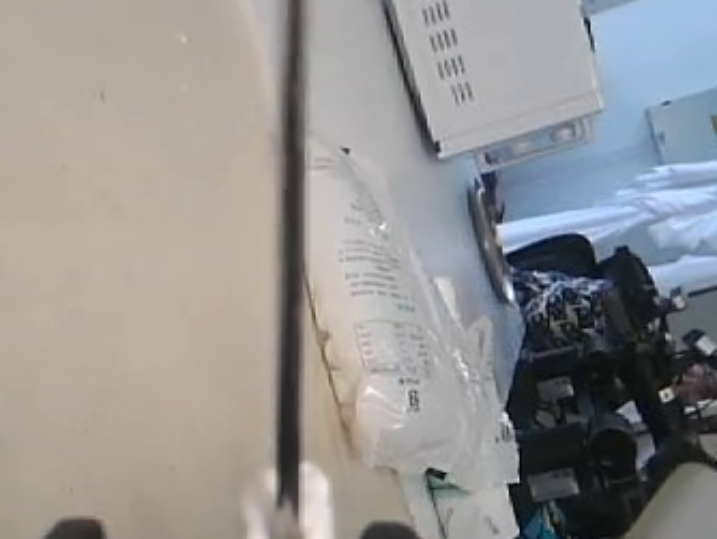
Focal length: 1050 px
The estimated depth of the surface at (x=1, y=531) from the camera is 34.3 centimetres.
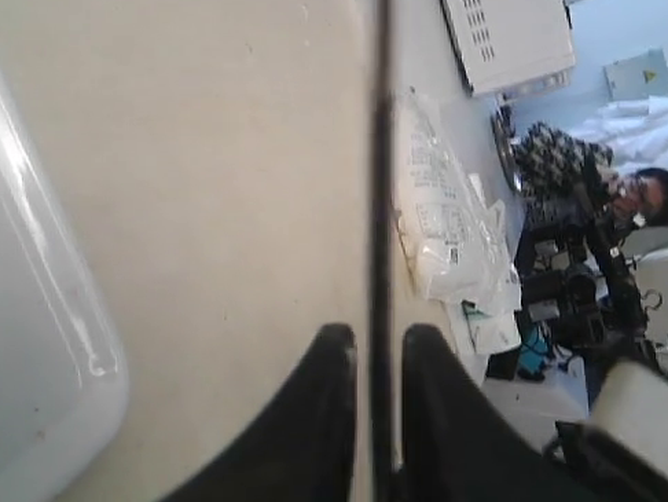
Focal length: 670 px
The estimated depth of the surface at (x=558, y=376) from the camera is 158.6 centimetres.
